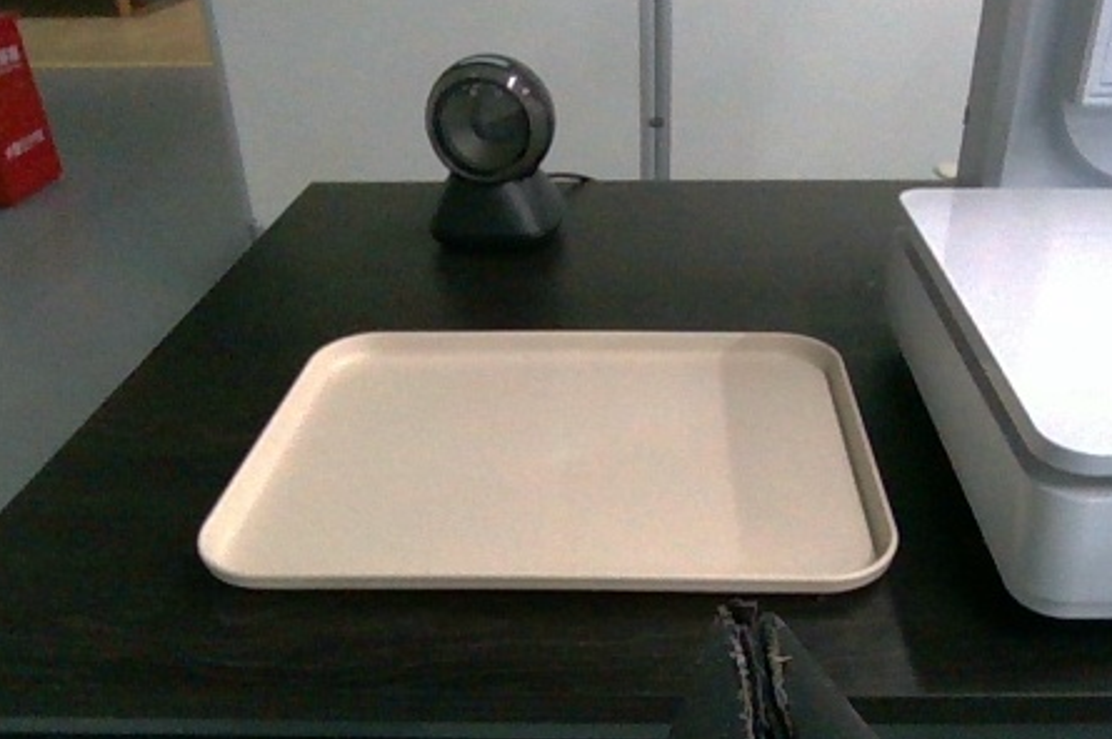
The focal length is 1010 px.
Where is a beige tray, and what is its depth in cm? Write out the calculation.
Pixel: (423, 460)
Opposite edges: (249, 458), (874, 464)
Size in the image = √((874 − 249)² + (464 − 458)²) = 625 px
Actual size ≈ 29.9 cm
Distance = focal length × actual size ÷ size in the image = 1010 × 29.9 ÷ 625 = 48.3 cm
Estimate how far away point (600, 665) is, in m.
0.387
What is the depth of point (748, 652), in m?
0.090
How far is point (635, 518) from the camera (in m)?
0.460
